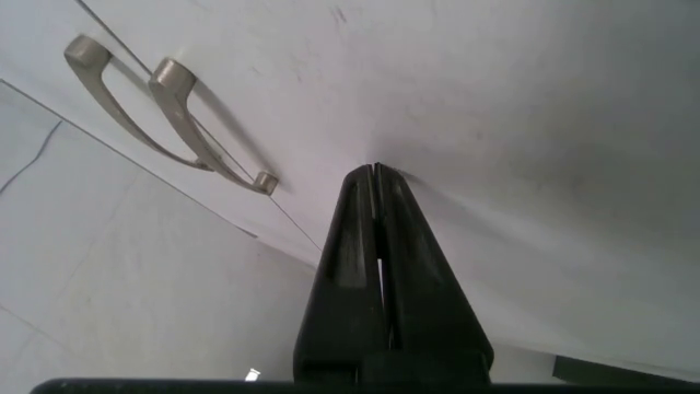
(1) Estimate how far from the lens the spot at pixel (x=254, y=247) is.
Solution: about 797 mm
